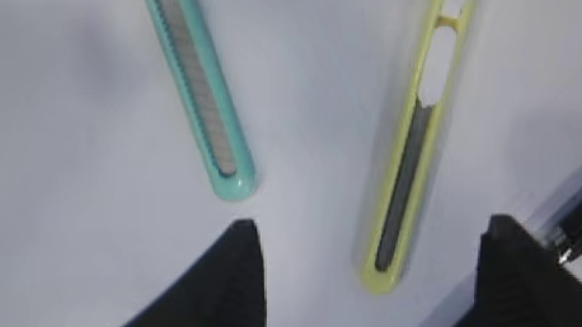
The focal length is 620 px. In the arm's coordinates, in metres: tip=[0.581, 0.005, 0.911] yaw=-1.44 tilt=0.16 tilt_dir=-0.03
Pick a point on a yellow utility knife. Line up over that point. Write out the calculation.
Yellow utility knife: at (417, 124)
Where the gripper would land: (353, 90)
Gap right in the image ≈ 0.023 m
Gap up in the image ≈ -0.010 m
Image right, in the arm's axes = (cos(yaw), sin(yaw)) = (cos(-1.44), sin(-1.44)) = (0.130, -0.991)
Image up, in the arm's axes = (-sin(yaw), cos(yaw)) = (0.991, 0.130)
Move = gap right · image right + gap up · image up = 0.023 · (0.130, -0.991) + (-0.010) · (0.991, 0.130) = (-0.007, -0.024) m
Goal = tip + move = (0.581, 0.005) + (-0.007, -0.024) = (0.574, -0.019) m
Distance to move = √((-0.007)² + (-0.024)²) = 0.025 m
Lined up before the move (within 0.02 m)? 0.025 ≥ 0.02, so no
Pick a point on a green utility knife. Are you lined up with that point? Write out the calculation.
Green utility knife: at (174, 15)
Where the gripper would land: (353, 90)
Gap right in the image ≈ -0.062 m
Gap up in the image ≈ 0.028 m
Image right, in the arm's axes = (cos(yaw), sin(yaw)) = (cos(-1.44), sin(-1.44)) = (0.130, -0.991)
Image up, in the arm's axes = (-sin(yaw), cos(yaw)) = (0.991, 0.130)
Move = gap right · image right + gap up · image up = -0.062 · (0.130, -0.991) + 0.028 · (0.991, 0.130) = (0.020, 0.065) m
Goal = tip + move = (0.581, 0.005) + (0.020, 0.065) = (0.601, 0.070) m
Distance to move = √(0.020² + 0.065²) = 0.068 m
Lined up (within 0.02 m)? 0.068 ≥ 0.02, so no
